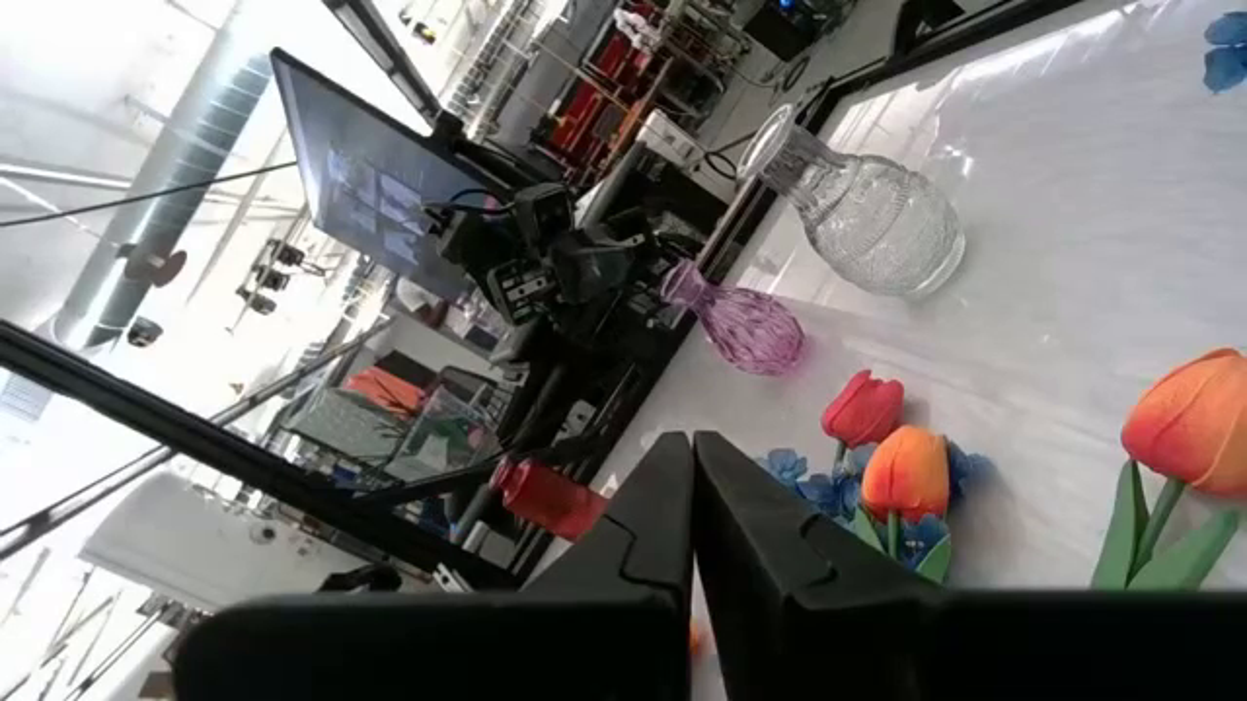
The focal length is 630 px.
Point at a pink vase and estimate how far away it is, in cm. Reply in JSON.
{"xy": [755, 332], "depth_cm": 46.2}
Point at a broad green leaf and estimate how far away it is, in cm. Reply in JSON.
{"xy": [1179, 565], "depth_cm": 18.0}
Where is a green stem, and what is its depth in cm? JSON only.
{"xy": [1175, 485], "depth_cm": 19.1}
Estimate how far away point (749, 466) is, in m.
0.088
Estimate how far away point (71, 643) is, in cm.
316.8
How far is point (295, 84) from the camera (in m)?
0.979
